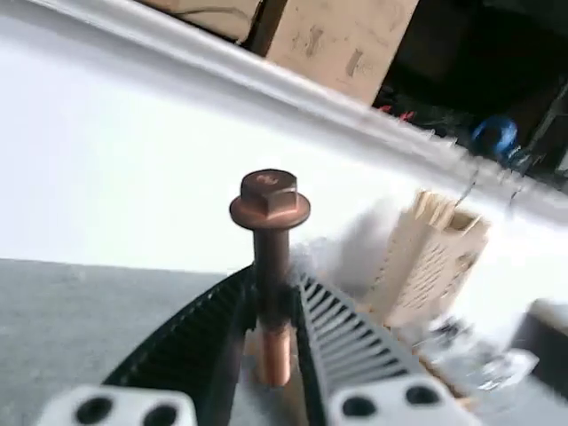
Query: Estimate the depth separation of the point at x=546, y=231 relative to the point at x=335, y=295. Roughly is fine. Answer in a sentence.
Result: The point at x=546, y=231 is more remote from the camera than the point at x=335, y=295 by 892 mm.
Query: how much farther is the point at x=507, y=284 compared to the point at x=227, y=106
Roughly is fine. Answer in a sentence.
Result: The extra depth of the point at x=507, y=284 over the point at x=227, y=106 is 549 mm.
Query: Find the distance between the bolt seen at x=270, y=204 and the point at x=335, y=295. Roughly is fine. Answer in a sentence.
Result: The actual distance between the bolt seen at x=270, y=204 and the point at x=335, y=295 is close to 31 mm.
